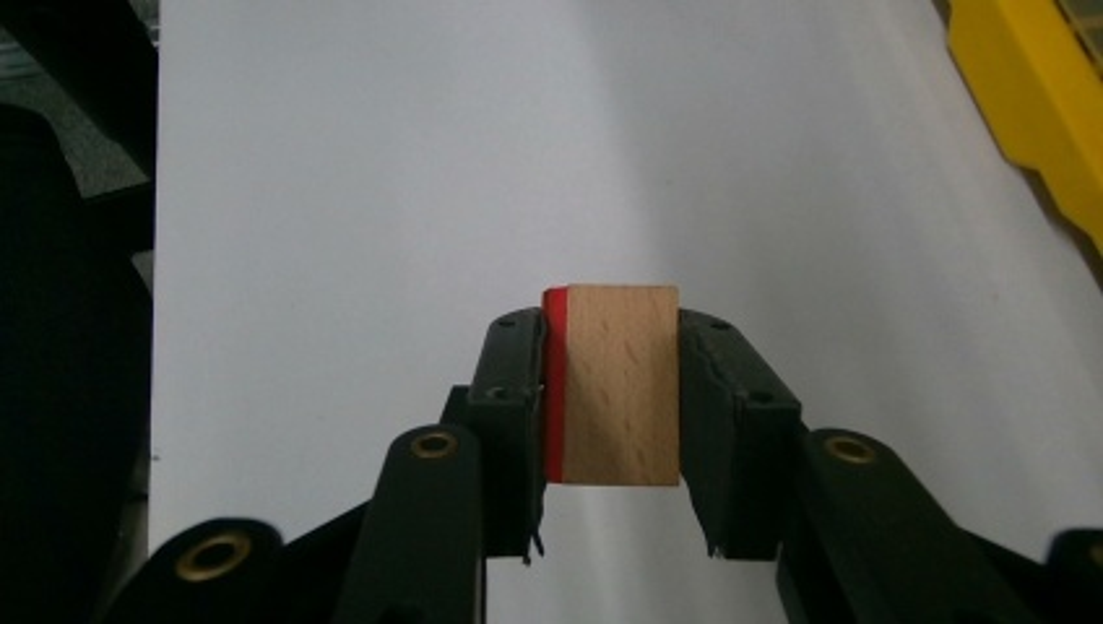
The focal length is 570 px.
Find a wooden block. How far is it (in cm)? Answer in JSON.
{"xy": [610, 375], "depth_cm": 8.2}
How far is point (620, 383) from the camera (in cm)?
8.2
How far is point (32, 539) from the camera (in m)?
0.193
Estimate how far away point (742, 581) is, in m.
0.151
